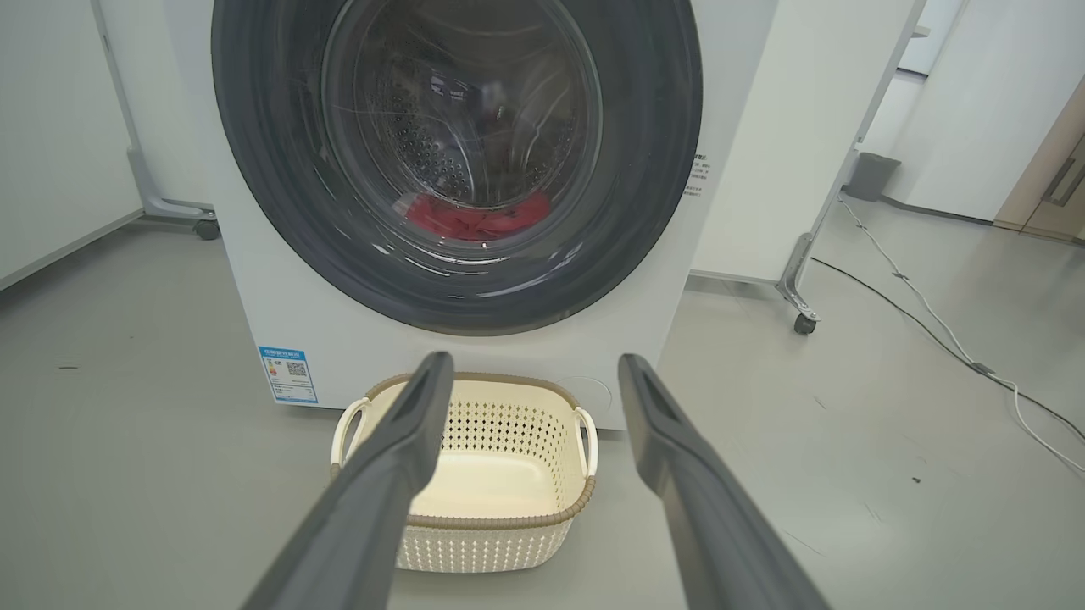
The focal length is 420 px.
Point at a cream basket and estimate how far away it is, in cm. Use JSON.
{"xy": [501, 543], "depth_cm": 43.8}
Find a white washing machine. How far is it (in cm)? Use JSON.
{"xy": [685, 243], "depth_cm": 51.4}
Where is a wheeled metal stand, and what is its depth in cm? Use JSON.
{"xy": [801, 321], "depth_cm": 115.1}
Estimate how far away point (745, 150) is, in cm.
102.1
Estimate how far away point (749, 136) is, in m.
1.004
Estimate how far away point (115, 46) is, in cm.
88.5
